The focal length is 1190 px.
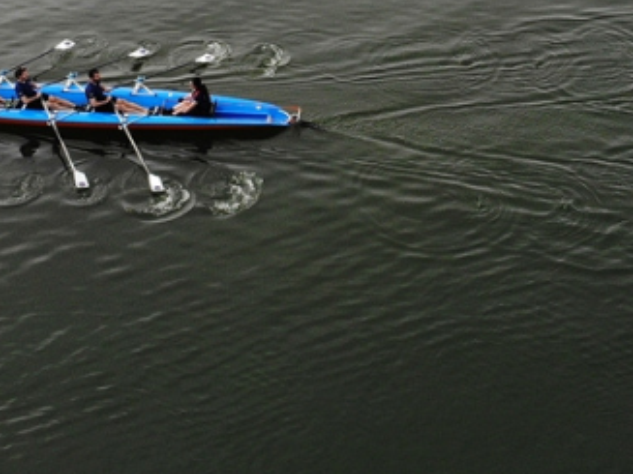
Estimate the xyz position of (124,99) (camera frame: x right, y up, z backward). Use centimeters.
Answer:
(-625, 451, -3881)

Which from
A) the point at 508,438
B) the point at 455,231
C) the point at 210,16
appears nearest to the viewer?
the point at 508,438

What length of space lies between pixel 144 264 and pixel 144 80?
9727mm

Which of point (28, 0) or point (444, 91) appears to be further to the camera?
point (28, 0)

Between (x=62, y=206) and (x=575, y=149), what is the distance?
51.6 ft

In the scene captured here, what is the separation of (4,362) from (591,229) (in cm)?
1623

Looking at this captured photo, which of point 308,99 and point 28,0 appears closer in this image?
point 308,99

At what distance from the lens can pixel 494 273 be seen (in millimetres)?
32298

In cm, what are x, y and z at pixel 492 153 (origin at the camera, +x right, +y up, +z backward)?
(539, 255, -3595)

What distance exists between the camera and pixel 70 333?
3189cm

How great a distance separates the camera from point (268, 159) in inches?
1462

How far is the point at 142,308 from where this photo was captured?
32.4 metres

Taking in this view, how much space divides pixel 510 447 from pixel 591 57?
17449 millimetres

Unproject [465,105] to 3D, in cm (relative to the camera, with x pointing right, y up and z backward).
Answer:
(483, 426, -3800)

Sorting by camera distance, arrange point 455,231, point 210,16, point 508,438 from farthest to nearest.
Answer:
1. point 210,16
2. point 455,231
3. point 508,438

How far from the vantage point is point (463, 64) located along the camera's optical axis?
40228mm

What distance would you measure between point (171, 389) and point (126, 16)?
20.5 meters

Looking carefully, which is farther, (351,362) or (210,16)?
(210,16)

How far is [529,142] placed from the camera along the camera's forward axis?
36.2 meters

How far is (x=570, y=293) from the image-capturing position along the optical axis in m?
31.5

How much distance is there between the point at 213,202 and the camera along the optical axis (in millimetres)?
36038

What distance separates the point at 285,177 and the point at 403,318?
724cm

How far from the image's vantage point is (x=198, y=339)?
31.3 meters
